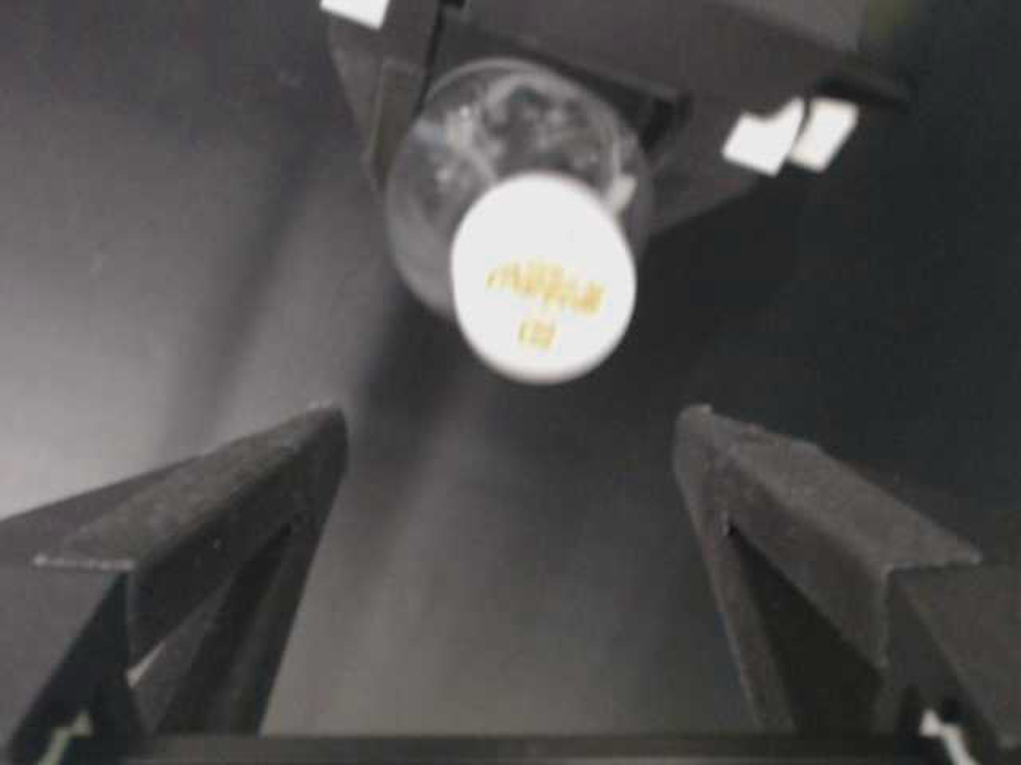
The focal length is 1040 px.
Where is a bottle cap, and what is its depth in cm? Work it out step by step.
Position in the image: (544, 278)
Endpoints: (544, 172), (544, 383)
Apparent span = 383 - 172 = 211 px
Real span: about 3.5 cm
Distance from the camera = focal length * real span / apparent span = 1040 * 3.5 / 211 = 17.3 cm
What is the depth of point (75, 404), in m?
0.37
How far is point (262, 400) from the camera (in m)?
0.38
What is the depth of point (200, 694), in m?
0.12
